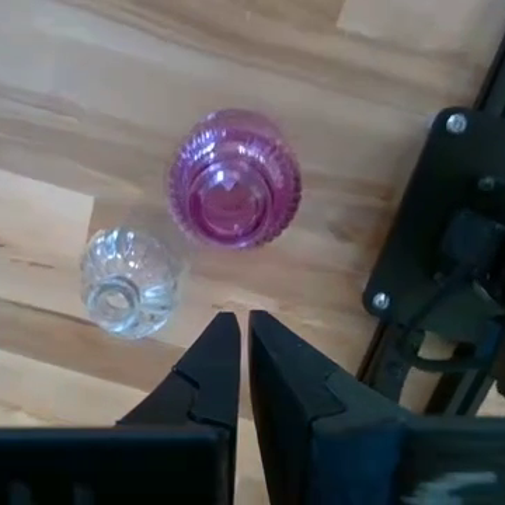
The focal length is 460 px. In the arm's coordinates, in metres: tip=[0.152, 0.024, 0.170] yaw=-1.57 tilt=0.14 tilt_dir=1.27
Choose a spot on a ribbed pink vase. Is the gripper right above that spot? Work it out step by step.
Ribbed pink vase: pixel (234, 180)
Going straight down, the gripper lands at: (252, 246)
Offset right in the image ≈ -0.008 m
Offset up in the image ≈ 0.024 m
Image right, in the arm's axes = (cos(yaw), sin(yaw)) = (cos(-1.57), sin(-1.57)) = (0.001, -1.000)
Image up, in the arm's axes = (-sin(yaw), cos(yaw)) = (1.000, 0.001)
Move = offset right × image right + offset up × image up = -0.008 × (0.001, -1.000) + 0.024 × (1.000, 0.001) = (0.024, 0.008) m
Target = tip + move = (0.152, 0.024) + (0.024, 0.008) = (0.176, 0.032) m
Length of the move = √(0.024² + 0.008²) = 0.025 m
Lined up (within 0.02 m)? 0.025 ≥ 0.02, so no
